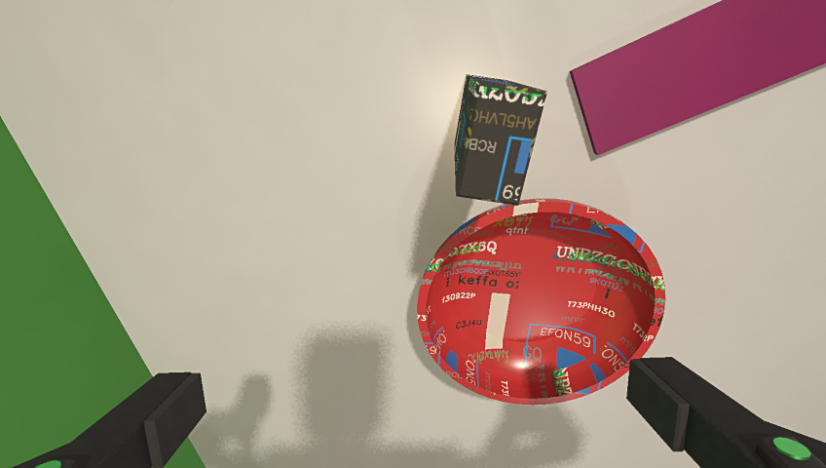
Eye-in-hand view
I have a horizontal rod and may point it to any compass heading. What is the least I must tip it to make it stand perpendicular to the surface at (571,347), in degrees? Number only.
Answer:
53
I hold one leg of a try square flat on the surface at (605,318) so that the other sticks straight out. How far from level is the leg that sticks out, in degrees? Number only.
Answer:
53
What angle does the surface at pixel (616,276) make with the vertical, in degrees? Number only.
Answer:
53
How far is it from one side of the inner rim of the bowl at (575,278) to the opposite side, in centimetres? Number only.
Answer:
8.3
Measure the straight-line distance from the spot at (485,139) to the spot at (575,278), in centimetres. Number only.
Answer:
9.9
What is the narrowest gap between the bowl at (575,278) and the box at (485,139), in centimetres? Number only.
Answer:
1.5
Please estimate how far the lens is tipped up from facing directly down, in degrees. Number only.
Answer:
24
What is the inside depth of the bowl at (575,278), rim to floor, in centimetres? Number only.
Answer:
1.9
